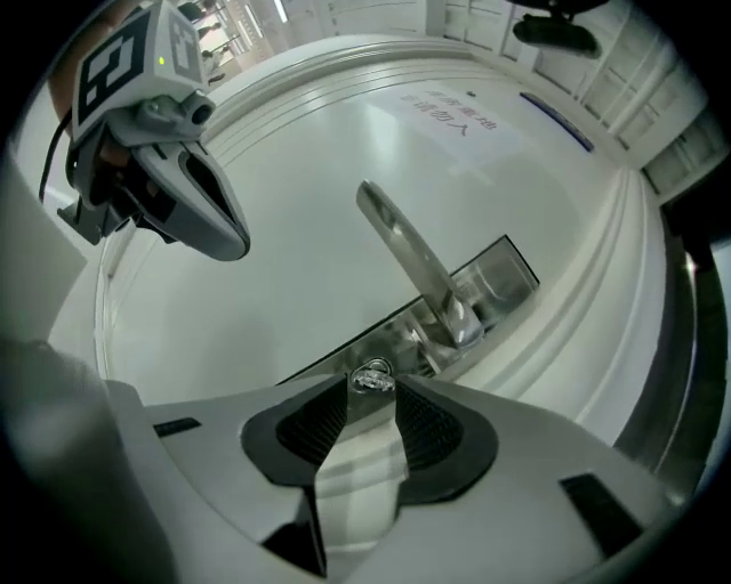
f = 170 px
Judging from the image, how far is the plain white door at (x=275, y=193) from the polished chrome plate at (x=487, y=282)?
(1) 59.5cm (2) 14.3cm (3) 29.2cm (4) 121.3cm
(3)
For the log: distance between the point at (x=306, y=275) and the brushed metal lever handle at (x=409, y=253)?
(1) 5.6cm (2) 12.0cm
(2)
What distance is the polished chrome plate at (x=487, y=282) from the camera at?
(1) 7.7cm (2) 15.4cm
(2)
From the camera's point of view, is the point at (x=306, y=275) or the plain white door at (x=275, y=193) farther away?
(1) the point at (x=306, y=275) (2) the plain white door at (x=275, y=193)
(2)
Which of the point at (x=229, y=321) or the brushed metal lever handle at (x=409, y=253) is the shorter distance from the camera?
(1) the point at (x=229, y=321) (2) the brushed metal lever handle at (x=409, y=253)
(2)
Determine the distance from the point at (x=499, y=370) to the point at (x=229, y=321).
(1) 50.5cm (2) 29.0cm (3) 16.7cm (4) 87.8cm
(2)
